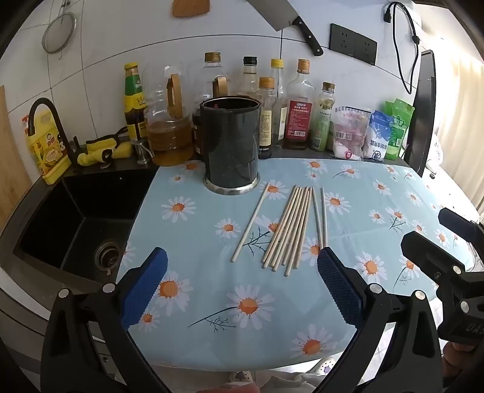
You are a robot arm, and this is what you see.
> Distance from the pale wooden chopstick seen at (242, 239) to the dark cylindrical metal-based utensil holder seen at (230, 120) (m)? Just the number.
0.180
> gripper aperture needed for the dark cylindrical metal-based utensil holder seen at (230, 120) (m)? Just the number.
0.094
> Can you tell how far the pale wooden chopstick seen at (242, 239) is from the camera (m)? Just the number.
0.276
